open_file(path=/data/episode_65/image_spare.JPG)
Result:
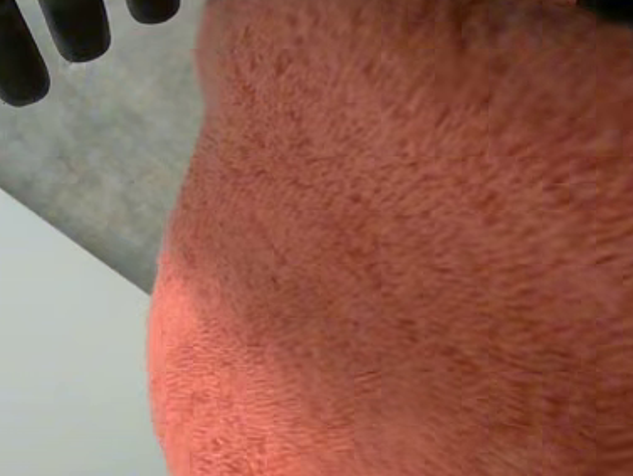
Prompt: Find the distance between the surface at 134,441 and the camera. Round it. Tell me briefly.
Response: 49 cm.

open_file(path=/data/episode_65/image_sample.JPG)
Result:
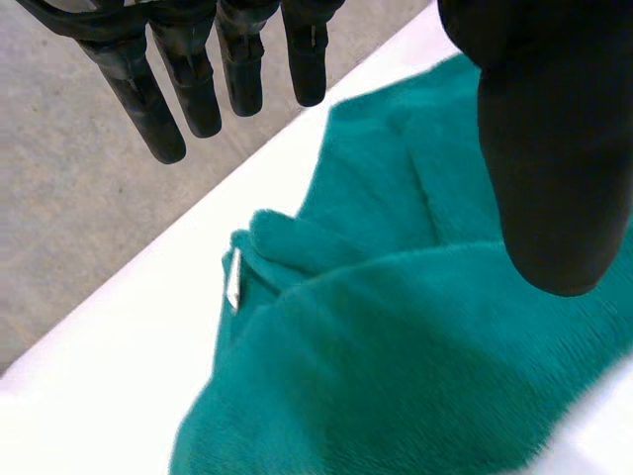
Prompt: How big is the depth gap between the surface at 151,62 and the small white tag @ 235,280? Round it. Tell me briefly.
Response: Just about 21 cm.

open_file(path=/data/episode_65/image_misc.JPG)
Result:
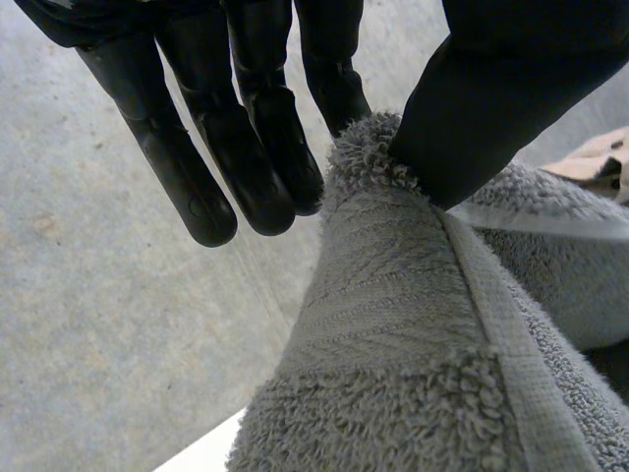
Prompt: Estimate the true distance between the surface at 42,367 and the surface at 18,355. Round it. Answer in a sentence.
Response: My estimate is 4 cm.

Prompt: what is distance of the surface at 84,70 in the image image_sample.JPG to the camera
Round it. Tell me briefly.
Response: 58 cm from the camera.

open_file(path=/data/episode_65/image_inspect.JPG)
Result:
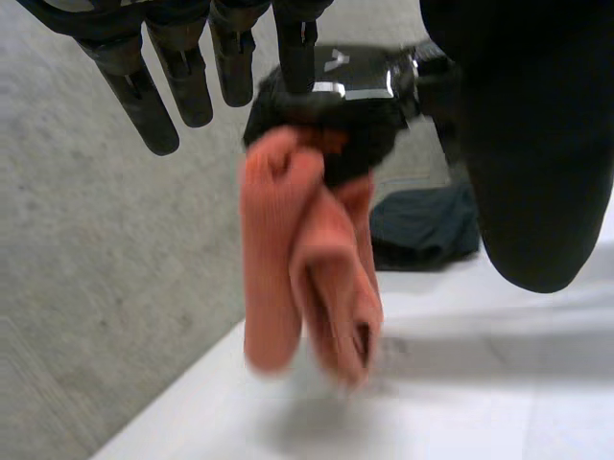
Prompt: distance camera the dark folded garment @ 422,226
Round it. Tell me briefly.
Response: Depth: 59 cm.

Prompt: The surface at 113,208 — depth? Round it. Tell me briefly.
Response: Maybe 62 cm.

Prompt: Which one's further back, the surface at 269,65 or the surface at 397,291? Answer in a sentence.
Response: The surface at 269,65 is more distant.

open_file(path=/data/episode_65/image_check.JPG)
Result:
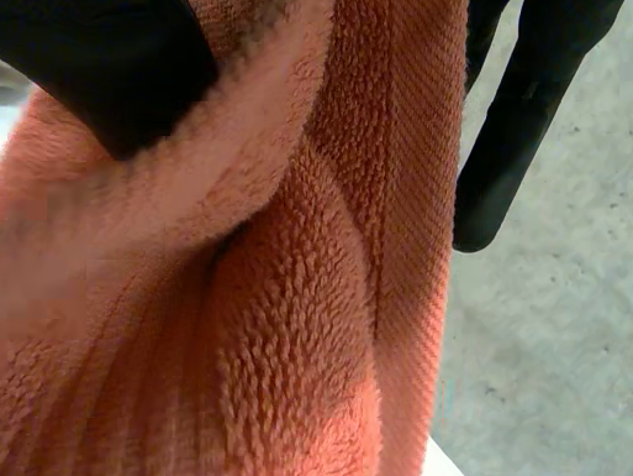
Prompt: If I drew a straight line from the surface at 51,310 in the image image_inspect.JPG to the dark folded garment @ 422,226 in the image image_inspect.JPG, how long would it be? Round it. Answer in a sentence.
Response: The distance is about 56 cm.

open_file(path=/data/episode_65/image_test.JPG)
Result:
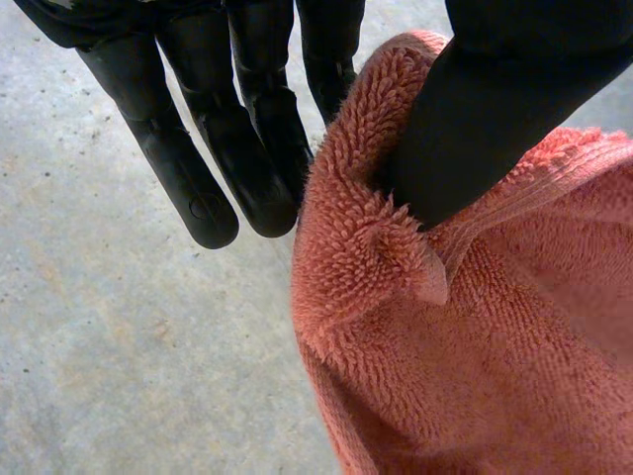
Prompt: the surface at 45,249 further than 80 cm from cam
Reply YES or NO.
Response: NO

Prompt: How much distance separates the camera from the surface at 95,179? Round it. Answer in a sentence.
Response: It's roughly 68 cm from the lens.

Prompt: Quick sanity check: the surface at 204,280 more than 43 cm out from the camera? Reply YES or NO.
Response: YES

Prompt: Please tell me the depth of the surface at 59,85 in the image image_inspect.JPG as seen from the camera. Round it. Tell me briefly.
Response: 59 cm from the camera.

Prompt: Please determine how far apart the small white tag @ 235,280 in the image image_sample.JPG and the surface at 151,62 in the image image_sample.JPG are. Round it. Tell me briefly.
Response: Just about 43 cm.

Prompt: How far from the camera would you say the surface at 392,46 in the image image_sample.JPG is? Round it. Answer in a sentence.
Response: I'd estimate 77 cm.

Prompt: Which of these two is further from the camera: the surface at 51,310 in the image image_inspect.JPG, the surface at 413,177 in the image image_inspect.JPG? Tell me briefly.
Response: Looks like the surface at 413,177 in the image image_inspect.JPG.

